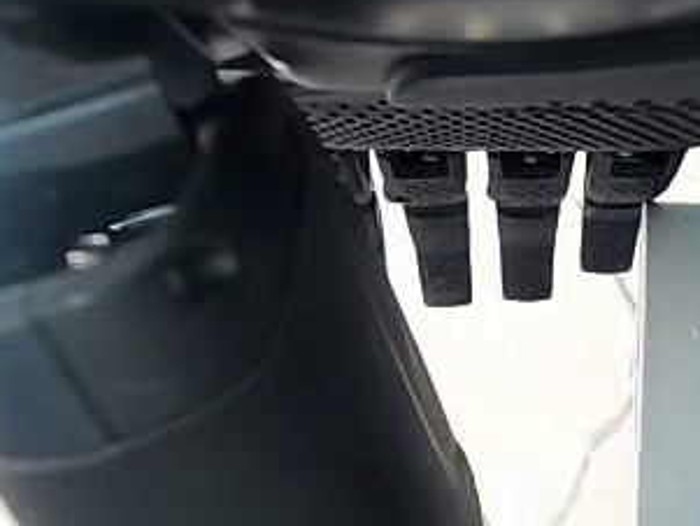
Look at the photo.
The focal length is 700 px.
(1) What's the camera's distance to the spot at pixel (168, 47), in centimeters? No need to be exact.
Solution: 5
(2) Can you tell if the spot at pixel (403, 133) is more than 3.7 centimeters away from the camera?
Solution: Yes
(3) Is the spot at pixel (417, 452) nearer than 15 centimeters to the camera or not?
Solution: Yes
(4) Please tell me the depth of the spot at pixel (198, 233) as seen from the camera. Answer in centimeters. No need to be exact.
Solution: 5
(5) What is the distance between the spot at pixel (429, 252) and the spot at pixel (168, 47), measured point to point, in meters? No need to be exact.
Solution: 0.11
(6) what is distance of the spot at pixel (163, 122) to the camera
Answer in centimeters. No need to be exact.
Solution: 5
